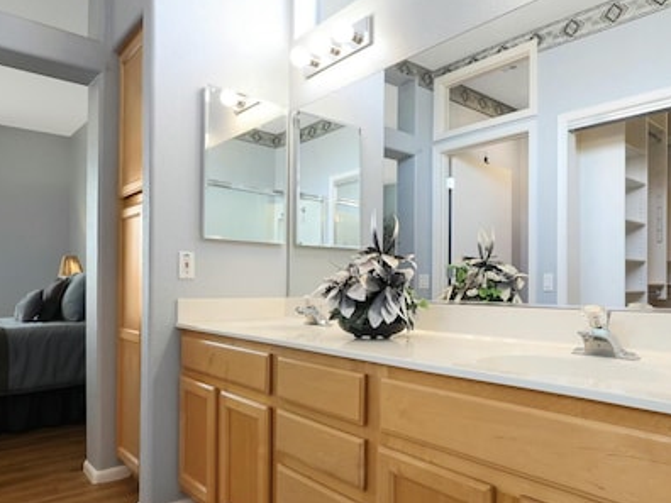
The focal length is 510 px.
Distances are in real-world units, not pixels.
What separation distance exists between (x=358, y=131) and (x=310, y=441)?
1.40m

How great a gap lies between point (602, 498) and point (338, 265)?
173cm

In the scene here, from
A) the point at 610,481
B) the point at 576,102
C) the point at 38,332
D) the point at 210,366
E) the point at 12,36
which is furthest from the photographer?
the point at 38,332

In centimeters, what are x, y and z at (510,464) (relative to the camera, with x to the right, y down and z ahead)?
(35, 42, 96)

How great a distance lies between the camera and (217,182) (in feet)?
7.86

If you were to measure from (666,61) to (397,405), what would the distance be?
116 cm

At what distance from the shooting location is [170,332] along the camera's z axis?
88.0 inches

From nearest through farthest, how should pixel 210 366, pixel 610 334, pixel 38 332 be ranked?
pixel 610 334 < pixel 210 366 < pixel 38 332

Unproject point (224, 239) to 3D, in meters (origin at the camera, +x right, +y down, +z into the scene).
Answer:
(-0.50, -0.05, 2.39)

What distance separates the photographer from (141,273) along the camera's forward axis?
2.38 m

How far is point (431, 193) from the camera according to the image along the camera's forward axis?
1.96 metres

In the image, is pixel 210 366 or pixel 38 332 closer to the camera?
pixel 210 366

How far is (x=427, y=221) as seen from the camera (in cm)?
197

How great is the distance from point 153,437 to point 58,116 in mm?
4729

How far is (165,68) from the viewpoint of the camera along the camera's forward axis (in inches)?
89.3

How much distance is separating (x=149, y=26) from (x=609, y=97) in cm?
184

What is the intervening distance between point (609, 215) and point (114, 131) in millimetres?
2373

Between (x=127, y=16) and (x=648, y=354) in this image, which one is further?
(x=127, y=16)

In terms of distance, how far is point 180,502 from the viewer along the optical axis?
222cm

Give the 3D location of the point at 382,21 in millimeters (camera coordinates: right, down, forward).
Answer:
(205, -974, 2227)

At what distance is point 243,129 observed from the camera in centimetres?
250

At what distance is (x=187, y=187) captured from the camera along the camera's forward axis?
231 cm

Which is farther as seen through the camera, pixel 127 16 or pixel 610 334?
pixel 127 16
